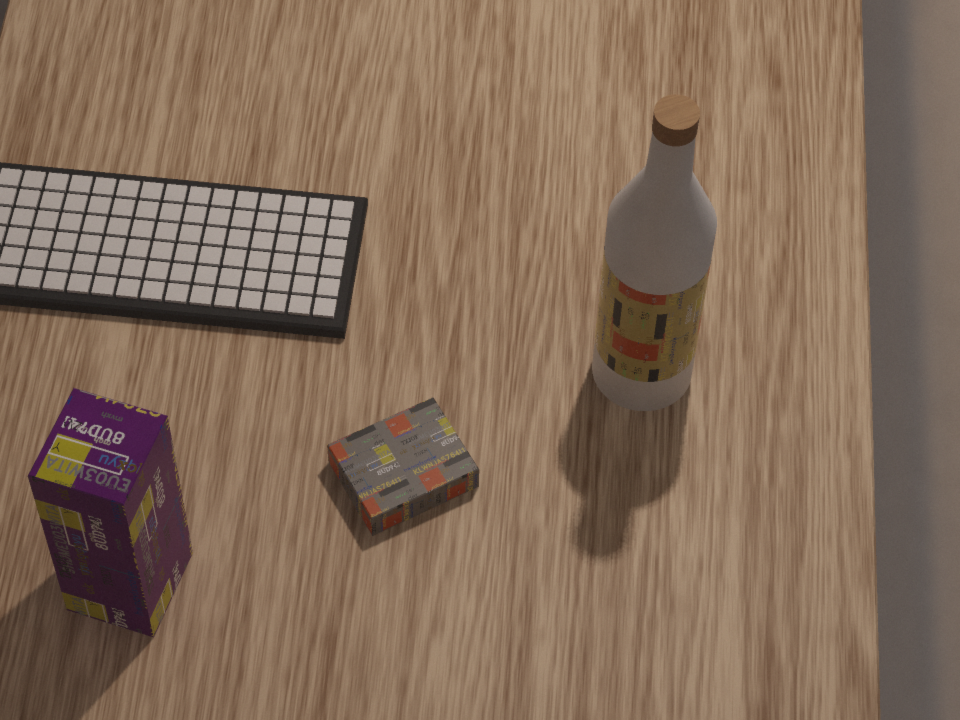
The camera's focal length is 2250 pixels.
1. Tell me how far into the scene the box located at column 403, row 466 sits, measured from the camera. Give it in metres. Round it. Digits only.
1.6
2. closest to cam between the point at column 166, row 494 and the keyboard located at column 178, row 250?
point at column 166, row 494
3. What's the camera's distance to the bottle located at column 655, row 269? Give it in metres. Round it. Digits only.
1.5
